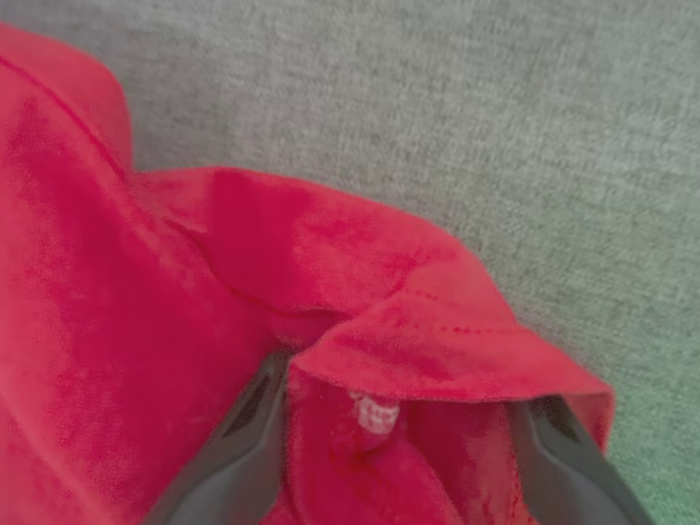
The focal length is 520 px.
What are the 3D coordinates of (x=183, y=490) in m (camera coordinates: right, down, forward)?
(-0.023, 0.032, 0.073)

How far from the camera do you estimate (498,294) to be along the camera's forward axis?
0.089m

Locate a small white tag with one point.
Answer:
(377, 414)

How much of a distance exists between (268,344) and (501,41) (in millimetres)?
72

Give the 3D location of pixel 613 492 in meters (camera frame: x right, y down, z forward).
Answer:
(0.036, 0.032, 0.067)

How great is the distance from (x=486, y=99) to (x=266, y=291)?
2.15 inches

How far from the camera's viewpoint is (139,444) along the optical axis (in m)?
0.098

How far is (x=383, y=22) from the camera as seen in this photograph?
0.325 ft

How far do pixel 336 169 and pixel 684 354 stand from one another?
7.4 centimetres

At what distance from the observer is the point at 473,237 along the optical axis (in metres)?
0.096

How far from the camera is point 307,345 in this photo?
0.098 metres

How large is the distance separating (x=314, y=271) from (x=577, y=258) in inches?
1.91

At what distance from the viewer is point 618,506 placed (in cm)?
6.5

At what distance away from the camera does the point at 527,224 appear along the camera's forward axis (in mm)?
94

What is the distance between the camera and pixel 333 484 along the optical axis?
9.6 cm
